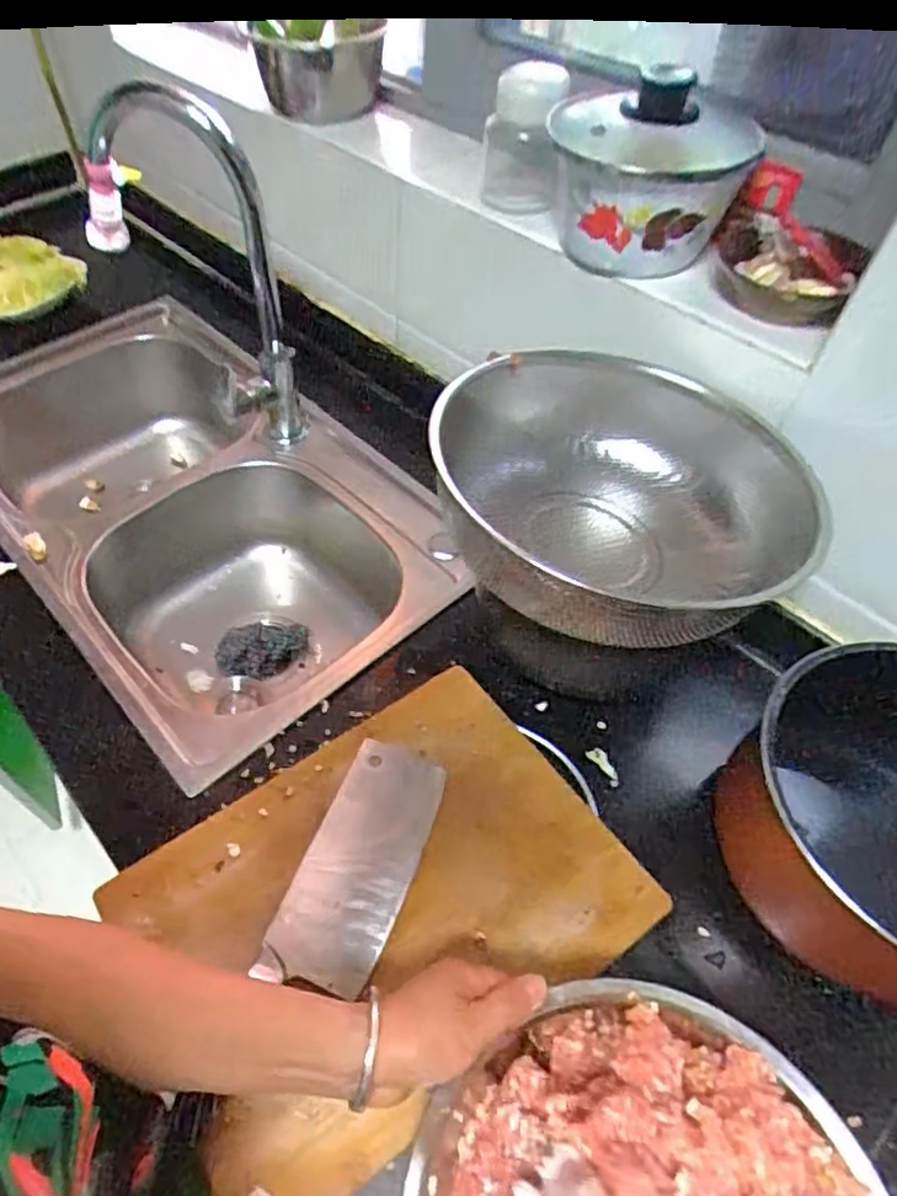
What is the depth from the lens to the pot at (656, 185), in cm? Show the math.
Edges: (548, 136), (766, 136)
Real size parallel to the image plane ≈ 18.9 cm
Size in the image = 766 - 548 = 218 px
Focal length ≈ 690 px
Distance from the camera = focal length × real size / size in the image = 690 × 18.9 / 218 = 59.8 cm
